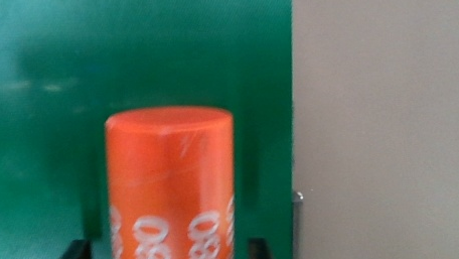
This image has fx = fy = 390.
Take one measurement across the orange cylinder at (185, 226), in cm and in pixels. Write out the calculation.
Real size ≈ 4.2 cm
Opposite edges: (111, 227), (233, 226)
Size in the image = sqrt((233 - 111)^2 + (227 - 226)^2) = 122 px
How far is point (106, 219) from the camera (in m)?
0.16
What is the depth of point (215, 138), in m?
0.12
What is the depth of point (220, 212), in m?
0.13
